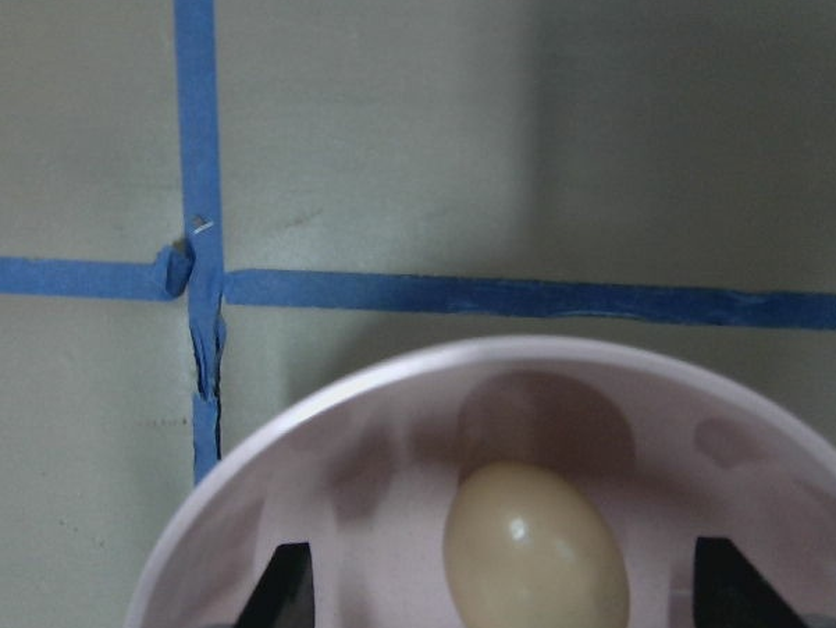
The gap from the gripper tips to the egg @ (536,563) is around 1.5 cm.
